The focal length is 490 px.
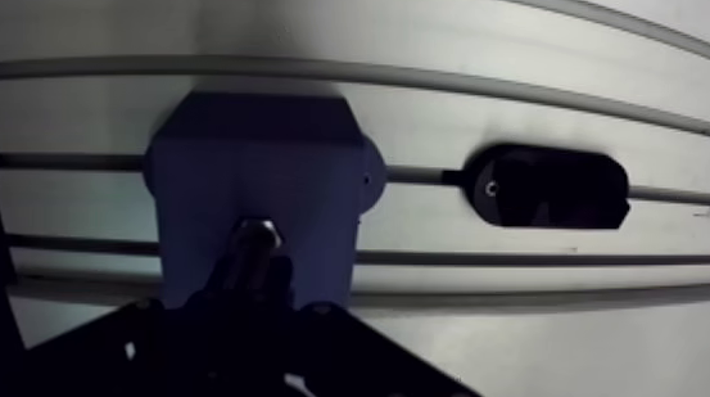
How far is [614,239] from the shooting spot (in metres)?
0.287

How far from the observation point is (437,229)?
26.6 centimetres

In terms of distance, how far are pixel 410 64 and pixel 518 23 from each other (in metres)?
0.059

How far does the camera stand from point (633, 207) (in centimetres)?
27.8

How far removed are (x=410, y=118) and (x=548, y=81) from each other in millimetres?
77

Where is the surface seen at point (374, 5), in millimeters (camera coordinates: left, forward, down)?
(-9, 213, -88)

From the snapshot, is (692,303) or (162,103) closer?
(162,103)

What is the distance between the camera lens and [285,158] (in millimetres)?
166

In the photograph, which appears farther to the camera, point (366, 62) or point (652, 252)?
point (652, 252)

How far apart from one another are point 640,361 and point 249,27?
36.6cm

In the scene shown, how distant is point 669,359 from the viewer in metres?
0.338

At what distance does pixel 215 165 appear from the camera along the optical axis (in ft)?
0.537

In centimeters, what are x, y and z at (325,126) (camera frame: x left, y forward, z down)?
(1.1, 18.5, -2.7)

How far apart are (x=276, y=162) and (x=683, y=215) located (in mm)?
285

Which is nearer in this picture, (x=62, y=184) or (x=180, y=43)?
(x=180, y=43)

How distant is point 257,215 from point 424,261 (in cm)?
13.4

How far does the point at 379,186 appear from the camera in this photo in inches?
9.47

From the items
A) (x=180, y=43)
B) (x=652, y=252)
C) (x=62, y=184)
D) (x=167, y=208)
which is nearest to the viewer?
(x=167, y=208)

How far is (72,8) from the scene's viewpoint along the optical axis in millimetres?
192

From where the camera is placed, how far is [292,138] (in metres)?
0.171

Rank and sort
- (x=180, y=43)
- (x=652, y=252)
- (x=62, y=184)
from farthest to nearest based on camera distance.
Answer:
1. (x=652, y=252)
2. (x=62, y=184)
3. (x=180, y=43)

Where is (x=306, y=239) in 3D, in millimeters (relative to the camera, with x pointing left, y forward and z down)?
(18, 179, 15)

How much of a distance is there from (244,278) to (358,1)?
0.136 metres
